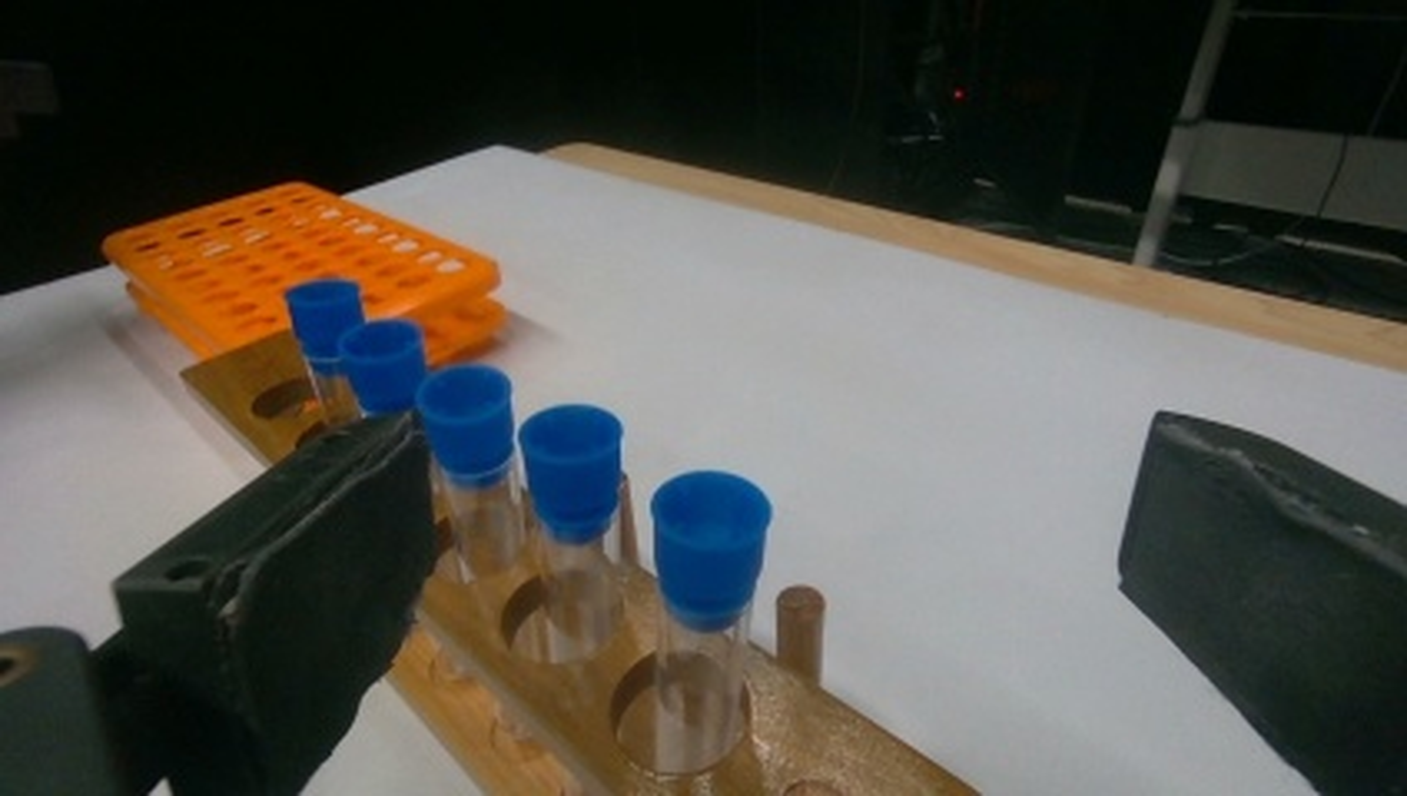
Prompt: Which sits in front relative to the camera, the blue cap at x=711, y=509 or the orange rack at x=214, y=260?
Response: blue cap

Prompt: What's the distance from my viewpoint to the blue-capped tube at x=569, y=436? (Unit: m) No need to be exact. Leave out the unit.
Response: 0.12

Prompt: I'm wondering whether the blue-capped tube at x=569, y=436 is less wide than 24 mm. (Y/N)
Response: Y

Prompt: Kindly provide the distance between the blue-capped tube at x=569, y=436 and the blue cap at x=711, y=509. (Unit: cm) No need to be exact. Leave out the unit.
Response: 3

